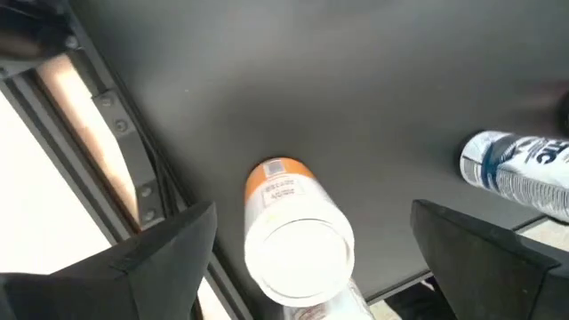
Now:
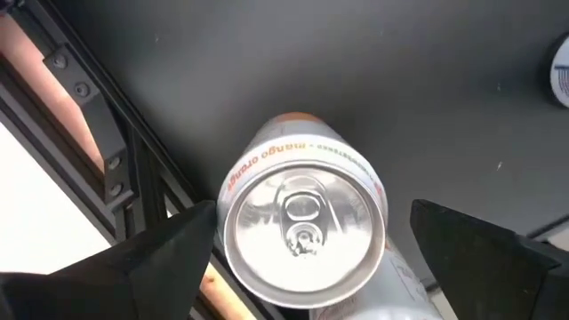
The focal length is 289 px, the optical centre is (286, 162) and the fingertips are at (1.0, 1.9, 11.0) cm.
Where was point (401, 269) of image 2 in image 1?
[353, 289]
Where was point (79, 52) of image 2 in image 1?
[122, 94]
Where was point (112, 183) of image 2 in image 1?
[145, 209]
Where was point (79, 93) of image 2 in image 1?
[119, 129]
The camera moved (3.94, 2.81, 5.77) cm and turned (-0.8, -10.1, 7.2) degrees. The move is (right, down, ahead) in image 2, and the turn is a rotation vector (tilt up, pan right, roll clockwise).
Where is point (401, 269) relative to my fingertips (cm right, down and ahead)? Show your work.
In image 1: (353, 289)
Lens distortion: small
Corrected for the turn = (353, 289) rotated by (0.8, 10.1, -7.2) degrees = (425, 279)
Shift in x = 425 - 401 = 24 px
Pixels from centre = 425 - 286 = 139 px
Depth = (focal length * move right - pixels from centre * move ahead) / shift = (289 * 3.94 - 139 * 5.77) / 24 = (1138.66 - 802.03) / 24 = 336.63 / 24 = 14.0 cm
Right of the camera = (x - centre x) * depth / focal length = (401 - 286) * 14.0 / 289 = 5.6 cm
Down from the camera = (y - centre y) * depth / focal length = (269 - 162) * 14.0 / 289 = 5.2 cm
Offset = (right, down, depth) - fingertips = (5.6, 5.2, 14.0) - (1.0, 1.9, 11.0) = (4.6, 3.3, 3.0) cm
Between the fingers? no
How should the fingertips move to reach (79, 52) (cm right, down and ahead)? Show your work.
In image 1: (122, 94)
Lens distortion: small
Corrected for the turn = (122, 94) rotated by (0.8, 10.1, -7.2) degrees = (177, 112)
Shift in x = 177 - 79 = 98 px
Pixels from centre = 177 - 286 = -109 px
Depth = (focal length * move right - pixels from centre * move ahead) / shift = (289 * 3.94 - (-109) * 5.77) / 98 = (1138.66 - (-628.93)) / 98 = 1767.59 / 98 = 18.0 cm
Right of the camera ~ -13.1 cm
Down from the camera ~ -7.0 cm
Offset = (right, down, depth) - fingertips = (-13.1, -7.0, 18.0) - (1.0, 1.9, 11.0) = (-14.1, -8.9, 7.0) cm
Between the fingers? no
